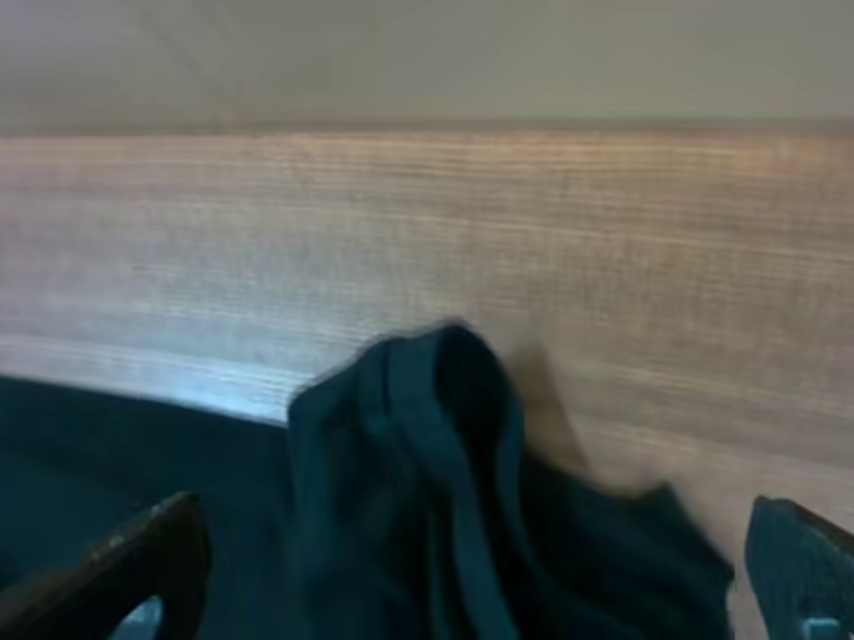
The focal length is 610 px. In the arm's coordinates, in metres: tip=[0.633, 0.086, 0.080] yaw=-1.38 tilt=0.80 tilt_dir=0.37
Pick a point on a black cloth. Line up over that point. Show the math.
Black cloth: pixel (399, 531)
Where the gripper would land: (544, 525)
Offset right in the image ≈ -0.037 m
Offset up in the image ≈ -0.002 m
Image right, in the arm's axes = (cos(yaw), sin(yaw)) = (cos(-1.38), sin(-1.38)) = (0.190, -0.982)
Image up, in the arm's axes = (-sin(yaw), cos(yaw)) = (0.982, 0.190)
Move = offset right × image right + offset up × image up = -0.037 × (0.190, -0.982) + (-0.002) × (0.982, 0.190) = (-0.009, 0.036) m
New position = tip + move = (0.633, 0.086) + (-0.009, 0.036) = (0.624, 0.122) m
Length of the move = √((-0.009)² + 0.036²) = 0.037 m
Lined up before moving (within 0.02 m)? 0.037 ≥ 0.02, so no
